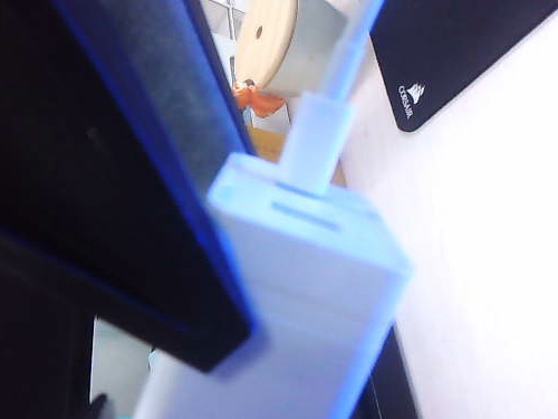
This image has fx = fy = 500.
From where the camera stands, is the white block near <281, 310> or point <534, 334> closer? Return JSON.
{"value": "white block near <281, 310>"}
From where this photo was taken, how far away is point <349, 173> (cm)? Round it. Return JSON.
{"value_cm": 43}
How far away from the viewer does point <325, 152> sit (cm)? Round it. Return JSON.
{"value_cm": 9}
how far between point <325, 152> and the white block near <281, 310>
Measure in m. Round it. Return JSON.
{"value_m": 0.03}
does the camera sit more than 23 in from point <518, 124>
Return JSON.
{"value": false}
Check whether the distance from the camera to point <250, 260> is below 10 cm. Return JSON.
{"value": true}
